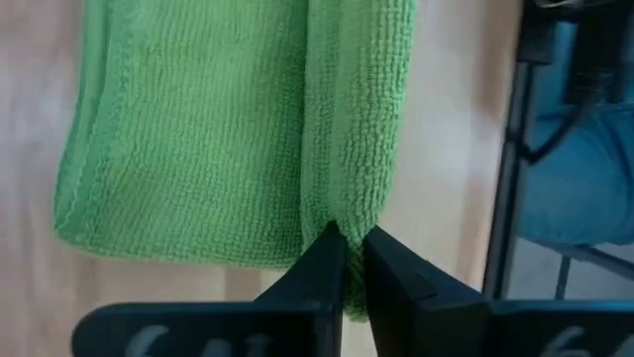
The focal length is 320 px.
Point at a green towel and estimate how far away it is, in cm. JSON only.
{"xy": [230, 152], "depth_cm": 11.5}
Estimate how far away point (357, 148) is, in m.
0.097
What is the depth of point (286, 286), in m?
0.064
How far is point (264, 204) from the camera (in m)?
0.115
